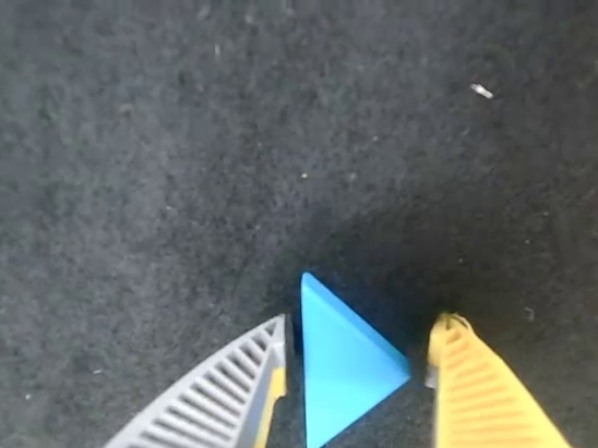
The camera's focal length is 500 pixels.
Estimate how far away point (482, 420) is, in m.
0.09
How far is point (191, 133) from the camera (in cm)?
9.7
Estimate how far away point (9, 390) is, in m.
0.12
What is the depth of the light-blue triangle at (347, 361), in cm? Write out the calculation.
Actual size ≈ 2.4 cm
Edge pixels: (303, 363), (408, 359)
Size in pixels = sqrt((408 - 303)^2 + (363 - 359)^2) = 105 px
Distance from the camera = focal length * actual size / size in pixels = 500 * 2.4 / 105 = 11.4 cm
